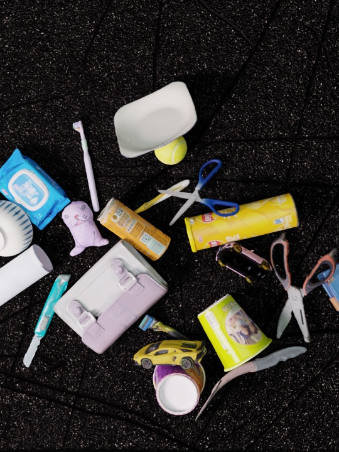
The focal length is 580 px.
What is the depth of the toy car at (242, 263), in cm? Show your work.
Opposite edges: (219, 247), (267, 275)
True size parallel to the image plane ≈ 11.1 cm
Size in pixels = √((267 - 219)² + (275 - 247)²) = 56 px
Distance = focal length × true size / size in pixels = 580 × 11.1 / 56 = 115.0 cm
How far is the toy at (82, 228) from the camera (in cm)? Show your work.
Opposite edges: (73, 201), (89, 246)
True size parallel to the image plane ≈ 10.0 cm
Size in pixels = √((89 - 73)² + (246 - 201)²) = 48 px
Distance = focal length × true size / size in pixels = 580 × 10.0 / 48 = 120.8 cm
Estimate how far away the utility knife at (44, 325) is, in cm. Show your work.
Opposite edges: (65, 274), (24, 365)
True size parallel to the image plane ≈ 21.4 cm
Size in pixels = √((65 - 24)² + (365 - 274)²) = 100 px
Distance = focal length × true size / size in pixels = 580 × 21.4 / 100 = 124.1 cm
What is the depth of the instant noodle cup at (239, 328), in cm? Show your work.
Opposite edges: (213, 303), (250, 359)
True size parallel to the image plane ≈ 13.4 cm
Size in pixels = √((250 - 213)² + (359 - 303)²) = 67 px
Distance = focal length × true size / size in pixels = 580 × 13.4 / 67 = 116.0 cm
